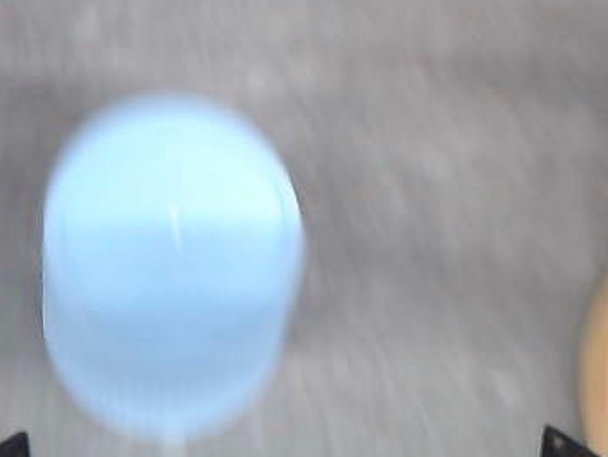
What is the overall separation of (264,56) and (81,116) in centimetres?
7.5

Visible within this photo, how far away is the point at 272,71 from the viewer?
31.1 centimetres

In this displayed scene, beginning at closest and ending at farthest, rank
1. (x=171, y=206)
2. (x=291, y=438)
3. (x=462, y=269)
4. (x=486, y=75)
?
(x=171, y=206), (x=291, y=438), (x=462, y=269), (x=486, y=75)

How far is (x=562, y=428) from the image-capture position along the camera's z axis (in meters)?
0.293

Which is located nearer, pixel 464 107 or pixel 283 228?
pixel 283 228

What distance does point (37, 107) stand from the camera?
29.1cm

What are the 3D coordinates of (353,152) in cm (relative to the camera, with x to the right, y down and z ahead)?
(2.0, -3.0, 30.8)

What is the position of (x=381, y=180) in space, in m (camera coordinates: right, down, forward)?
(0.030, -0.019, 0.307)

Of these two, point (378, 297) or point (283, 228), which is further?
point (378, 297)

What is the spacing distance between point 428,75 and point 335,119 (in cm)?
4.5

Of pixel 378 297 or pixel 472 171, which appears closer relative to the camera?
pixel 378 297

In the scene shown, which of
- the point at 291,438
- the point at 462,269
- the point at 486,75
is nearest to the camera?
the point at 291,438

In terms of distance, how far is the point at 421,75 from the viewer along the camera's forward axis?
1.057 ft

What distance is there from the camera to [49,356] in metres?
0.268

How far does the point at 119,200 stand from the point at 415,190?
0.524ft

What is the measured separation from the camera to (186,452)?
267 mm

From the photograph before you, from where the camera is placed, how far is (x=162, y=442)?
267 mm

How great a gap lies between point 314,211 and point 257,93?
0.169 ft

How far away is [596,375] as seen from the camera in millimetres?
295

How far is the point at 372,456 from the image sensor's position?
27.8 centimetres

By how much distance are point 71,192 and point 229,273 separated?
0.129 ft

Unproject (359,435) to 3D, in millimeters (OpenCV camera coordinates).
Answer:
(20, 75, 279)
